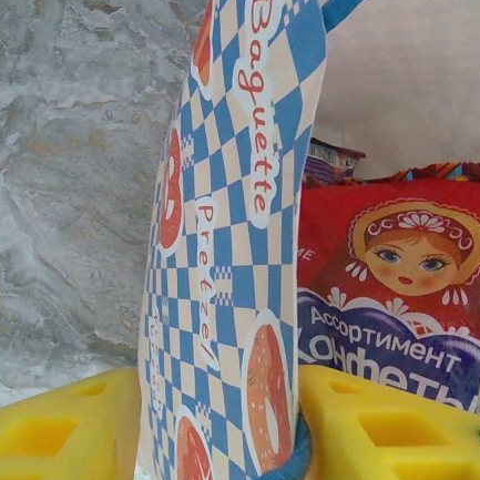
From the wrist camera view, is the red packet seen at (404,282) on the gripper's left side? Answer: no
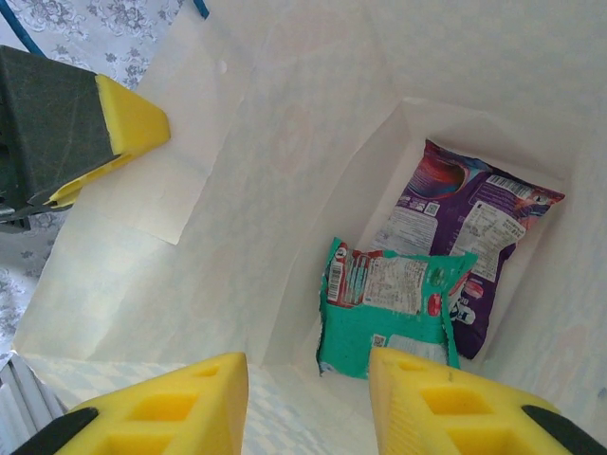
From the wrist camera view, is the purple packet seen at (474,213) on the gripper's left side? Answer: no
